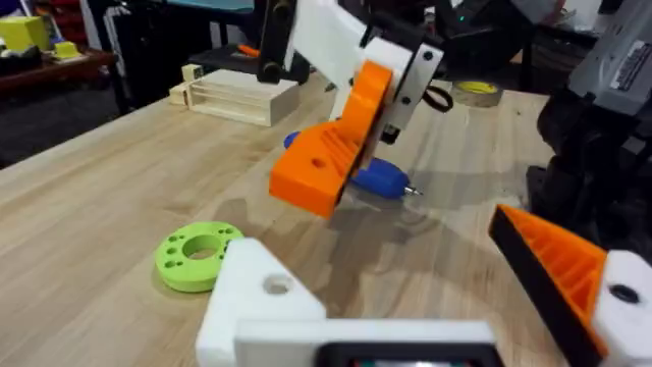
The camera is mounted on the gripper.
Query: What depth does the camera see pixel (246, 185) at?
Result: The range from the camera to pixel (246, 185) is 51.2 centimeters.
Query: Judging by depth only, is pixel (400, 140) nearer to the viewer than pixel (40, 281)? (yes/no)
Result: no
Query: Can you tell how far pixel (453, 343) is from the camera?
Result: Looking through the camera, pixel (453, 343) is about 10.0 centimeters away.
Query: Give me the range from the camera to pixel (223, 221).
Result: The z-distance from the camera to pixel (223, 221) is 44.3 centimeters.
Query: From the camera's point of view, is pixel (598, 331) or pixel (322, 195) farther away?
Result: For pixel (322, 195) versus pixel (598, 331), the deeper object is pixel (322, 195).
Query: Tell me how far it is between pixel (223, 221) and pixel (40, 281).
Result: In the real scene, pixel (223, 221) and pixel (40, 281) are separated by 18.4 centimeters, point to point.
